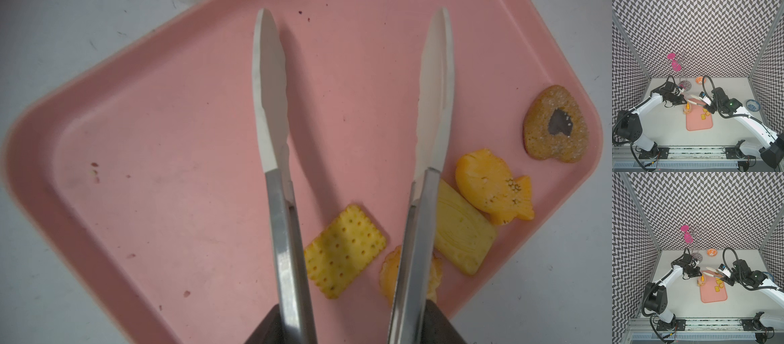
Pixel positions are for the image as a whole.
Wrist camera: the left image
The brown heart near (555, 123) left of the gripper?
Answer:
no
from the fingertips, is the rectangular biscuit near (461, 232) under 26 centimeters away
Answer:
yes
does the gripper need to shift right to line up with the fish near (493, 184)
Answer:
yes
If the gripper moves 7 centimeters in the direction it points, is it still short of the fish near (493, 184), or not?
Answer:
yes
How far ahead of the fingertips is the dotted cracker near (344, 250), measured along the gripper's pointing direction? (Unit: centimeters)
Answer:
approximately 6.8 centimeters
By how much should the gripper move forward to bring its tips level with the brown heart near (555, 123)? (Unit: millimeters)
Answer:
approximately 150 millimeters
